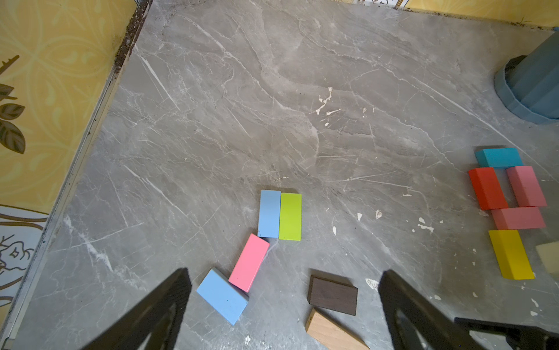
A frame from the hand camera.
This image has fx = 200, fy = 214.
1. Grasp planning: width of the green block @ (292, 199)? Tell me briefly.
Around 30mm across.
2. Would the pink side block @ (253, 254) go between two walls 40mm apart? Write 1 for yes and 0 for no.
1
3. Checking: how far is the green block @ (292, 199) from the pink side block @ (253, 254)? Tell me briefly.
Around 85mm.
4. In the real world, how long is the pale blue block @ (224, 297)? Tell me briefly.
Somewhere around 60mm.
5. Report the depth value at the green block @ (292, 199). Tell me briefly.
Depth: 279mm.
